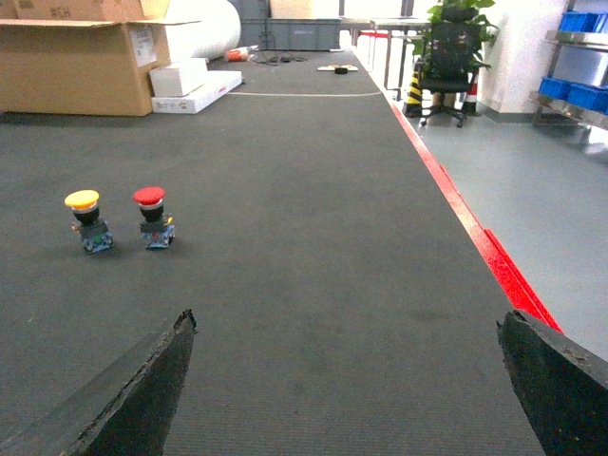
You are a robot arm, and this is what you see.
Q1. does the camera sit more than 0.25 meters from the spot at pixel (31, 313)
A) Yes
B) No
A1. A) Yes

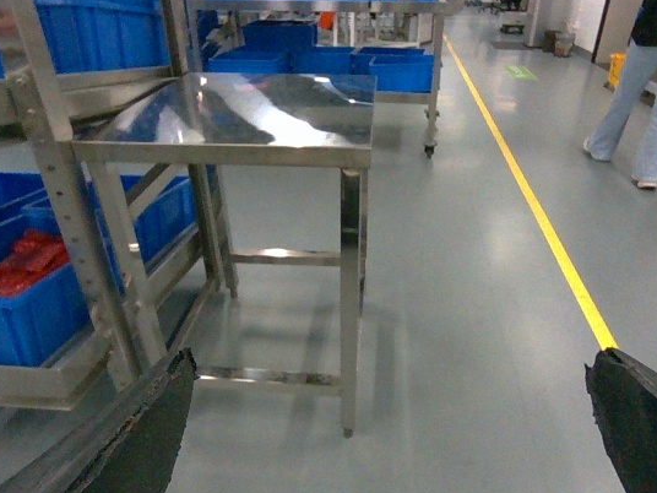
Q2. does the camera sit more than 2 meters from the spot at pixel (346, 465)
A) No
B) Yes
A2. A) No

